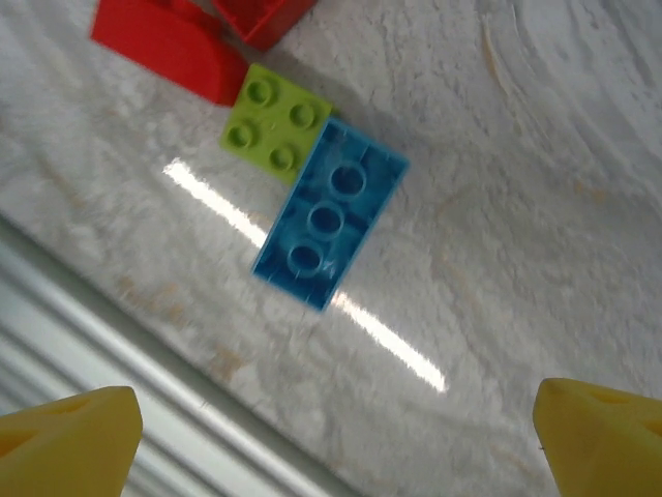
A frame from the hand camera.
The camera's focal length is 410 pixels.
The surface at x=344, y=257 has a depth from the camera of 15 centimetres.
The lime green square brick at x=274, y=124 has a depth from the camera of 14 centimetres.
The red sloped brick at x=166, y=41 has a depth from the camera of 13 centimetres.
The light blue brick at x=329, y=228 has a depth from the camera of 14 centimetres.
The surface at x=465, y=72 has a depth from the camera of 14 centimetres.
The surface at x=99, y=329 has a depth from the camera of 20 centimetres.
